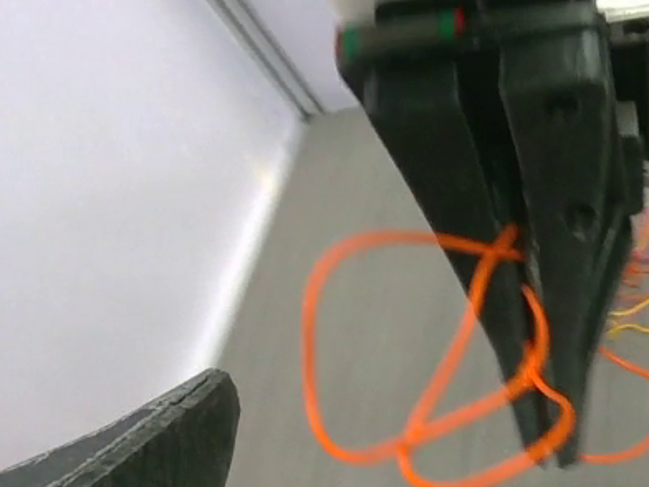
> What's the camera's distance to pixel <406, 302>? Use a full sentence.
The distance from the camera to pixel <406, 302> is 68.7 cm.
> If I drew a straight line from pixel <537, 207> to pixel <396, 149>, how long would it be? Use a full sentence.
The real-world distance between pixel <537, 207> and pixel <396, 149> is approximately 3.7 cm.
> how much farther is pixel <17, 148> compared to pixel <472, 166>
Use a full sentence.
The extra depth of pixel <17, 148> over pixel <472, 166> is 53.0 cm.
> I need to know if pixel <396, 149> is closer than 40 cm to the camera. (Y/N)
Y
> Tell me if pixel <10, 158> is nearer to the camera than 130 cm. (Y/N)
Y
> Find the distance between pixel <537, 207> and the camera. Use a full sentence.
The image puts pixel <537, 207> at a depth of 17.0 cm.
